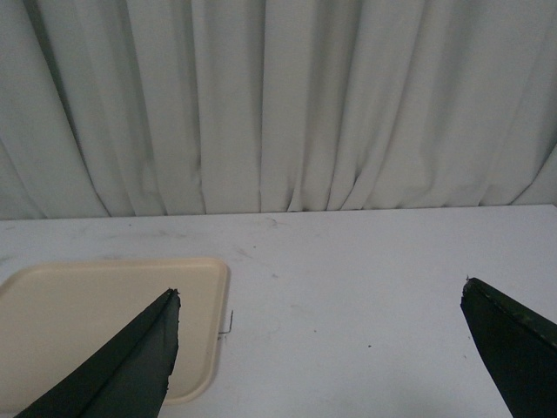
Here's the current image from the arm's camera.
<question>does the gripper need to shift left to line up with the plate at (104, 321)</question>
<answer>yes</answer>
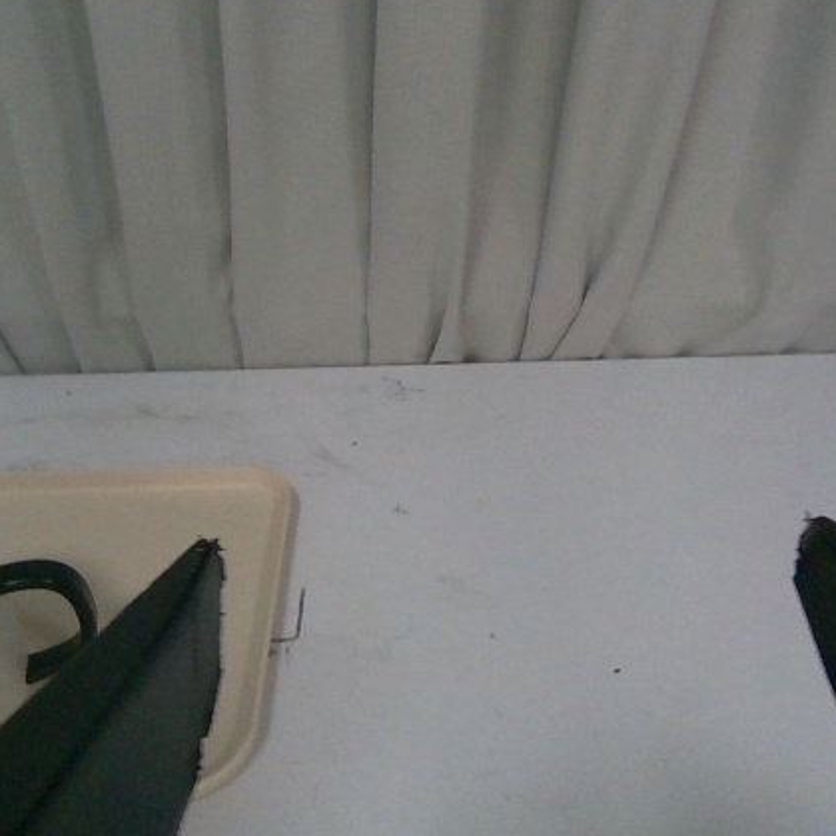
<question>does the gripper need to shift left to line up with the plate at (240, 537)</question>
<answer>yes</answer>
